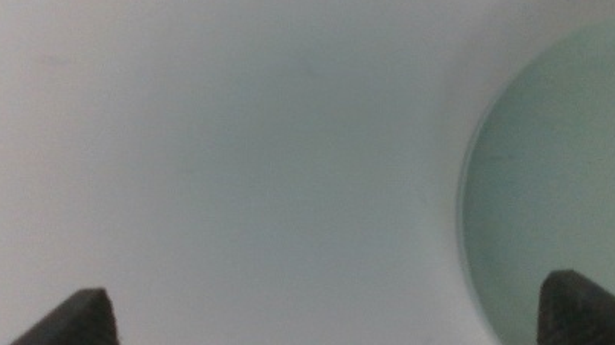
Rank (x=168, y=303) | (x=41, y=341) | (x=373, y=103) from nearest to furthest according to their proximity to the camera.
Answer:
(x=41, y=341) < (x=168, y=303) < (x=373, y=103)

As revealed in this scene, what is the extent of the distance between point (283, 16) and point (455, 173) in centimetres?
10.9

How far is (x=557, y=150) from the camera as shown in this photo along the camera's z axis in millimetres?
327

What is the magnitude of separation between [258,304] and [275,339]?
1.7 centimetres

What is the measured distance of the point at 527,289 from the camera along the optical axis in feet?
1.04

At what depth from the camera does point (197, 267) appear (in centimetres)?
30.2

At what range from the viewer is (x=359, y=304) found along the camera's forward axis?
309 millimetres

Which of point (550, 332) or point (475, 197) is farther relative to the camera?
point (475, 197)

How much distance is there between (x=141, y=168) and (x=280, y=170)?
0.06 m

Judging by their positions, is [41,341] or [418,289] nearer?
[41,341]

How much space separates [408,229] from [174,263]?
0.10 meters

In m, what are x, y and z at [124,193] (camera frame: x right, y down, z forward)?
(-0.080, 0.009, 0.302)

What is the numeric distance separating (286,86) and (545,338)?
0.712 ft

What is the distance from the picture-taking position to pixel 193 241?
0.995ft

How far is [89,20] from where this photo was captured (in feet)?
1.01

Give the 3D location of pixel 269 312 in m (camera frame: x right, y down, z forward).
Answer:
(-0.017, 0.061, 0.304)

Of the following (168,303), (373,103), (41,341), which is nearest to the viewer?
(41,341)

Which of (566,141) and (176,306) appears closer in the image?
(176,306)

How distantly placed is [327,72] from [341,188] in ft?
0.18

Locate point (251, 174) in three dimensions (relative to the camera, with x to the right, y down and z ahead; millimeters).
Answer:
(-25, 1, 310)

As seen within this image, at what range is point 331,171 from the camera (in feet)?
1.03

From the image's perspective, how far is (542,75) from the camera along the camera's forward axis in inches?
12.95

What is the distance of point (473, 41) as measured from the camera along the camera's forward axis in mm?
331
